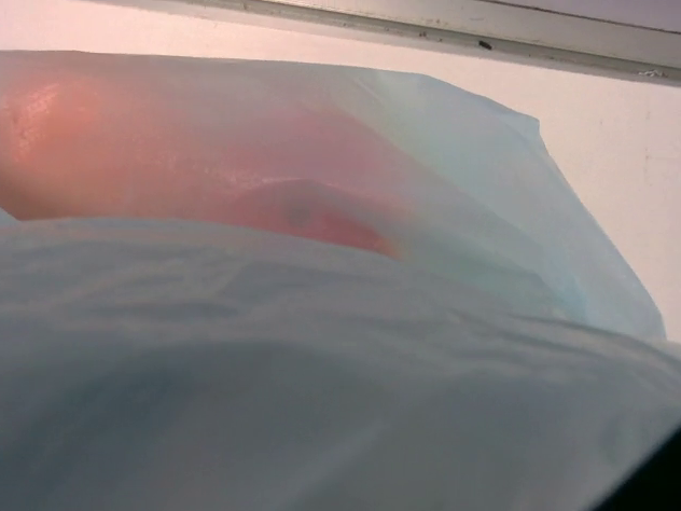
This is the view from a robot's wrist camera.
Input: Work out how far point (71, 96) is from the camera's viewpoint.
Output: About 195 millimetres from the camera.
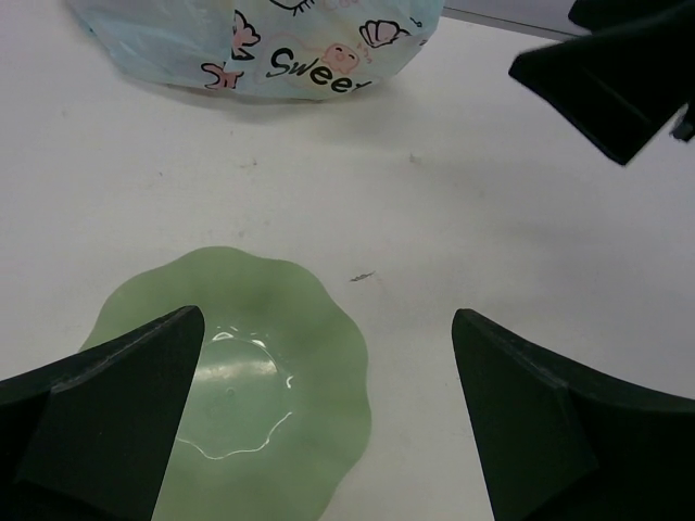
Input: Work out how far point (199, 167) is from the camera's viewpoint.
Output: About 438 millimetres from the camera.
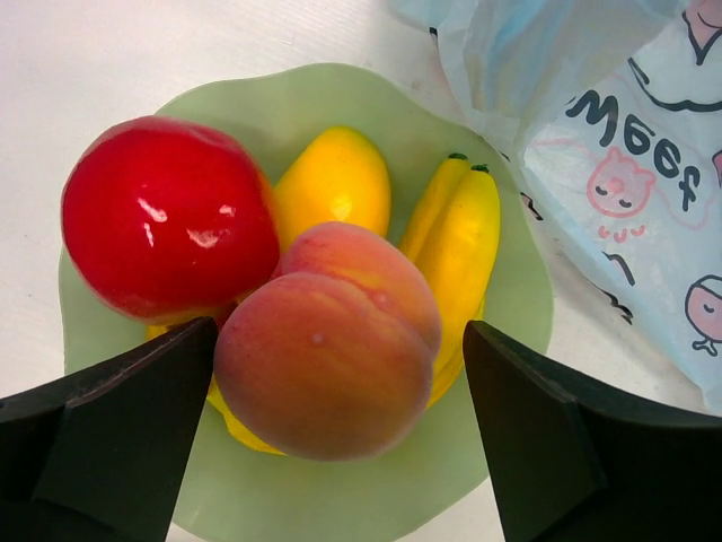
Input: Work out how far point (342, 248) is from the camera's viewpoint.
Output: About 138 millimetres from the camera.
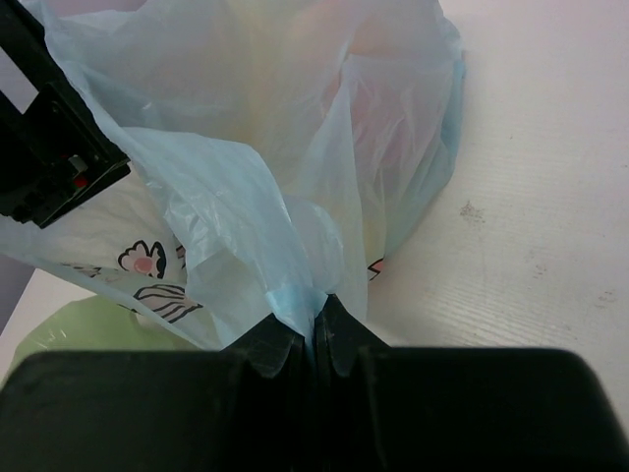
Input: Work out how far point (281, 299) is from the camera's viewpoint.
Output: About 104 millimetres from the camera.
